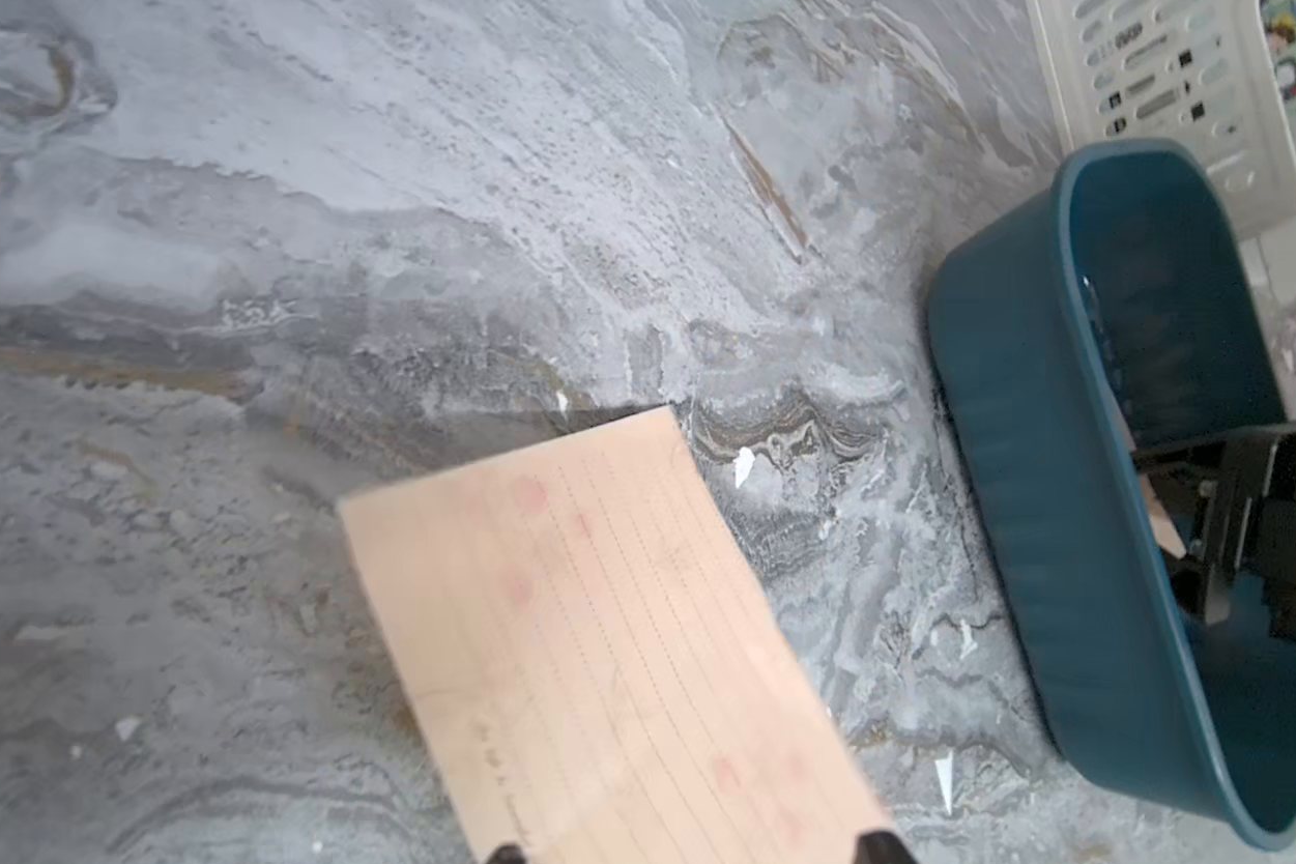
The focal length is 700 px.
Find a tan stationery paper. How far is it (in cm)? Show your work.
Location: (627, 725)
Opposite edges: (468, 839), (803, 674)
Apparent span = √((803 - 468)² + (839 - 674)²) = 373 px
True span ≈ 10.3 cm
Distance from the camera = focal length · true span / apparent span = 700 · 10.3 / 373 = 19.3 cm
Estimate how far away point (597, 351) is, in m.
0.196
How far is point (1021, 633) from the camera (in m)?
0.276
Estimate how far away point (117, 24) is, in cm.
14.5
